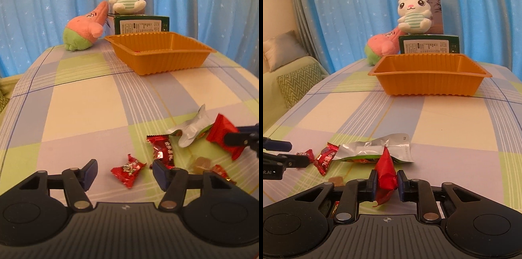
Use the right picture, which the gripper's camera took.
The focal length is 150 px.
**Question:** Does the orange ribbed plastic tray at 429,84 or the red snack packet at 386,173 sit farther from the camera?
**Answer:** The orange ribbed plastic tray, I'd say.

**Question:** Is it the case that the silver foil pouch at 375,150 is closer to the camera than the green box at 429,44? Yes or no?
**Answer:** Yes

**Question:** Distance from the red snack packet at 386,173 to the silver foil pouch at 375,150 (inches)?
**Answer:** Just about 3.1 inches.

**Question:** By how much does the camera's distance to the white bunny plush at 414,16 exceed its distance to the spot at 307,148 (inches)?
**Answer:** It's 5.8 inches deeper.

